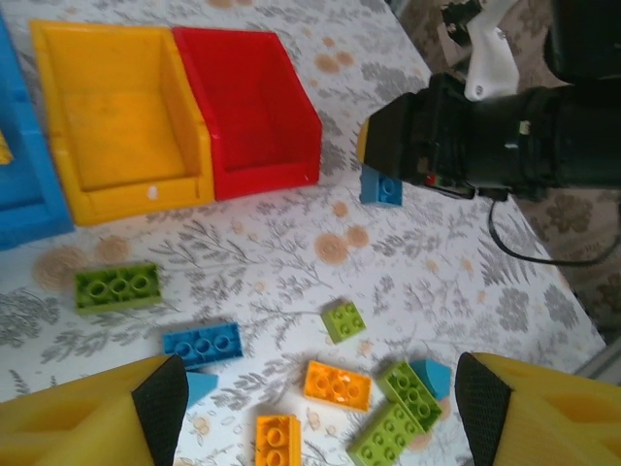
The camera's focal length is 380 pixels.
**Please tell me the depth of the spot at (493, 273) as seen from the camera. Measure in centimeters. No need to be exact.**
About 51 centimeters.

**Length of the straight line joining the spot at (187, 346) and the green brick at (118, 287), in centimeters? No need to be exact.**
About 8 centimeters.

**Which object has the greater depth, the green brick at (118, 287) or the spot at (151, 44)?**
The spot at (151, 44).

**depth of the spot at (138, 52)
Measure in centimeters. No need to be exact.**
About 38 centimeters.

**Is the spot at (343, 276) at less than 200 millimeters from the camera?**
No.

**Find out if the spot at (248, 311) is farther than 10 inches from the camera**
Yes.

